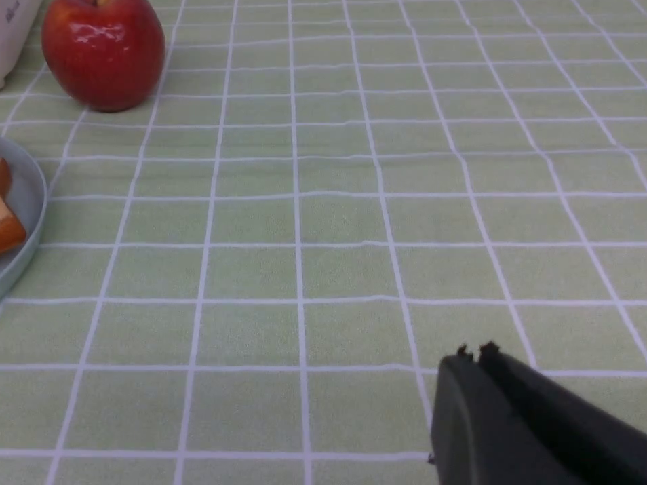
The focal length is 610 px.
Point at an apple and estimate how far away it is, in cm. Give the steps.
Location: (102, 32)
Opposite edges: (43, 54), (165, 54)
Span in pixels = 165 - 43 = 122 px
Physical span ≈ 7.7 cm
Depth = focal length · physical span / span in pixels = 610 · 7.7 / 122 = 38.5 cm
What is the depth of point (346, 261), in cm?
30.6
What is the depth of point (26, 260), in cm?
31.0
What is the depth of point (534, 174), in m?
0.347
